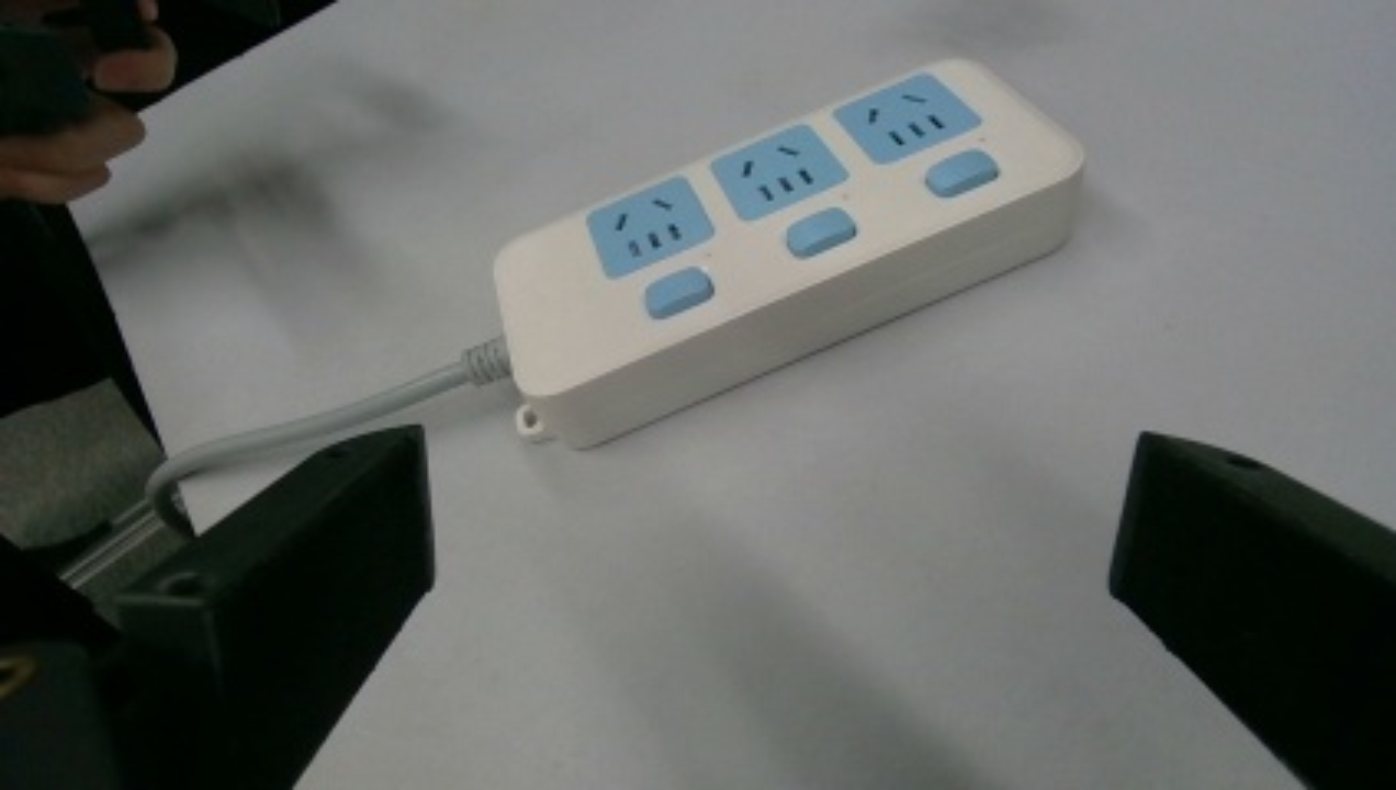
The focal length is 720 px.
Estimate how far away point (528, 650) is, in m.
0.178
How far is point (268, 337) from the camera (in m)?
0.285
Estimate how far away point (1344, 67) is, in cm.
21.9
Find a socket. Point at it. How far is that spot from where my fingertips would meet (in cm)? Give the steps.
Where the fingertips would meet: pixel (753, 436), depth ≈ 11.2 cm
Socket: pixel (653, 314), depth ≈ 19.3 cm
Forward = object depth - fingertip depth = 19.3 - 11.2 = 8.1 cm
Right of the fingertips ≈ -2.0 cm
Down from the fingertips ≈ -2.8 cm
Straight-line distance = √(forward² + right² + down²) = √(8.1² + (-2.0)² + (-2.8)²) = 8.8 cm
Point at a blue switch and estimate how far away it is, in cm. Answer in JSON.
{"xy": [966, 172], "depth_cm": 19.2}
